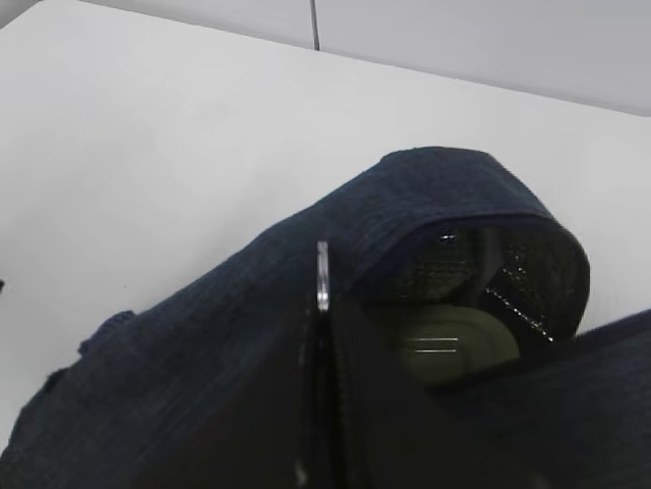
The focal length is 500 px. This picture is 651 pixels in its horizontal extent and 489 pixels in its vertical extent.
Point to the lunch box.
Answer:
(448, 347)

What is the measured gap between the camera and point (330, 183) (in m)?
0.448

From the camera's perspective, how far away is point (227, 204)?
447mm

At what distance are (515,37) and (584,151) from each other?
0.120 m

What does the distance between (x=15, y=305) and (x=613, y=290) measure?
452 mm

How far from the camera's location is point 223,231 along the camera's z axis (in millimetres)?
429

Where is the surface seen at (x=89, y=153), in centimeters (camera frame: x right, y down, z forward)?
(-24.3, -7.4, 51.1)

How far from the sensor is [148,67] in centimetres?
59.2

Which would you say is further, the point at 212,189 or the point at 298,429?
the point at 212,189

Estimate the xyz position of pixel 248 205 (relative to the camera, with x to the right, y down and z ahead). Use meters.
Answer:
(-0.070, -0.018, 0.443)

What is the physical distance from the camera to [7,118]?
1.841 feet

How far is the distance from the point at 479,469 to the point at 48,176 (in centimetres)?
53.2

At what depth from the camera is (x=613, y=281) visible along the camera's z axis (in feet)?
1.156

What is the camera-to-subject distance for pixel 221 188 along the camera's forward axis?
459 millimetres

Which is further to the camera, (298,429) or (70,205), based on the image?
(70,205)

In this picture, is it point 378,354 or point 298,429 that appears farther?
point 378,354

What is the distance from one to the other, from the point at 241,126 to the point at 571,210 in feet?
1.033

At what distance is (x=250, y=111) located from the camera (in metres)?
0.523
